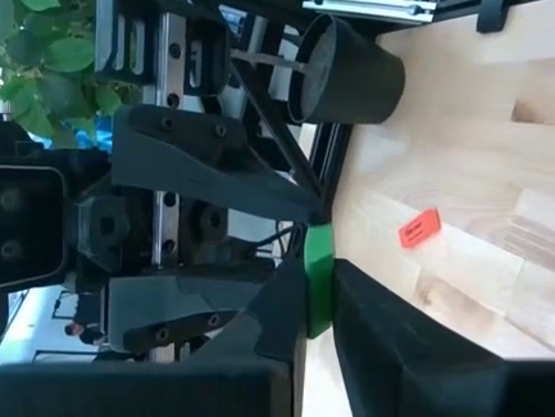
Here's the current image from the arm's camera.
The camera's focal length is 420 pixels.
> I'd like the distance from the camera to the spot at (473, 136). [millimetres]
~345 millimetres
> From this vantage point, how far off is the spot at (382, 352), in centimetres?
~6.6 centimetres
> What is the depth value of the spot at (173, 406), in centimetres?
~3.6 centimetres
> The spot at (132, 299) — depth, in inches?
~6.2 inches
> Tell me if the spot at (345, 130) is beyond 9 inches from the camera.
yes
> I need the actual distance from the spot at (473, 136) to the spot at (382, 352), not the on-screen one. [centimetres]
~32.6 centimetres
